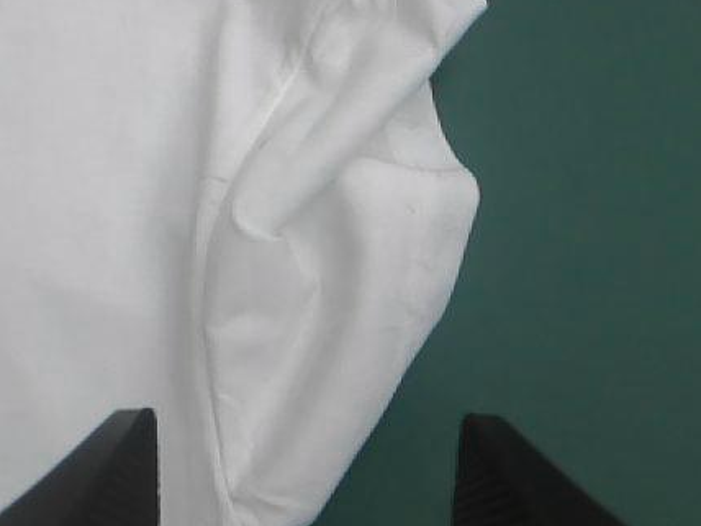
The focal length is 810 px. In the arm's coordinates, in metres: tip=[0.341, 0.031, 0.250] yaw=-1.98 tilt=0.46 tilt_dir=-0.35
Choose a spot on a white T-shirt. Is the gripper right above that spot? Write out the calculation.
White T-shirt: at (112, 154)
Going straight down, the gripper lands at: (311, 396)
Offset right in the picture ≈ -0.076 m
Offset up in the picture ≈ 0.086 m
Picture right, in the arm's axes = (cos(yaw), sin(yaw)) = (cos(-1.98), sin(-1.98)) = (-0.398, -0.917)
Picture up, in the arm's axes = (-sin(yaw), cos(yaw)) = (0.917, -0.398)
Move = offset right × picture right + offset up × picture up = -0.076 × (-0.398, -0.917) + 0.086 × (0.917, -0.398) = (0.109, 0.035) m
Target = tip + move = (0.341, 0.031) + (0.109, 0.035) = (0.450, 0.066) m
Length of the move = √(0.109² + 0.035²) = 0.114 m
Lined up (within 0.02 m)? 0.114 ≥ 0.02, so no
